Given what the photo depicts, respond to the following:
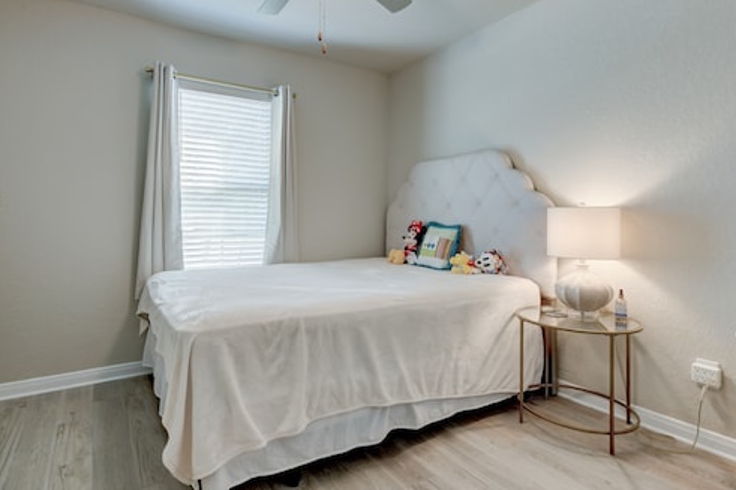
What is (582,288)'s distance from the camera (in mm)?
2193

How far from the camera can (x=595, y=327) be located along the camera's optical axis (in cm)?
213

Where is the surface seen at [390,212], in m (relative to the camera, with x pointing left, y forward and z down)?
(-0.20, 3.92, -0.32)

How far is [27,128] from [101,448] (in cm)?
194

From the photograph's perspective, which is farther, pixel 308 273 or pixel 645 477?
pixel 308 273

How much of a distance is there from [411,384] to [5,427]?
82.0 inches

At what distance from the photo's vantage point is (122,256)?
2.71 m

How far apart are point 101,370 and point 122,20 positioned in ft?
7.79

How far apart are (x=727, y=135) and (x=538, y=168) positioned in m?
0.92

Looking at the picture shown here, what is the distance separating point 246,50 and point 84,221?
1760 millimetres

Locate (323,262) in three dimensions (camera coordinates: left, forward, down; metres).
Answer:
(0.38, 3.35, 0.14)

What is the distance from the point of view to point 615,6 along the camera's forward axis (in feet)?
7.69

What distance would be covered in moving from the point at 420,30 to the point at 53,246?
2933mm

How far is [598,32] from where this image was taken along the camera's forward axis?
242 centimetres

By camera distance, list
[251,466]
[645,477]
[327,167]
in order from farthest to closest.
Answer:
[327,167], [645,477], [251,466]

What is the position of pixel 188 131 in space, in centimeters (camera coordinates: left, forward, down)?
(134, 291, -85)

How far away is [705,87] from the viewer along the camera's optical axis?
207 centimetres

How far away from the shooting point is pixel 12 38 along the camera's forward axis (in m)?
2.26

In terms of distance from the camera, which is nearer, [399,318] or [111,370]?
[399,318]

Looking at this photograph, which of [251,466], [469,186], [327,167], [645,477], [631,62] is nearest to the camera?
[251,466]

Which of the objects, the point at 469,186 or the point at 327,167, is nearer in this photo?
the point at 469,186

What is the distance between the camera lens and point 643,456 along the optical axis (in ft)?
6.76

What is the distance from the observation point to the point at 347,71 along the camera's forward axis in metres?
3.71
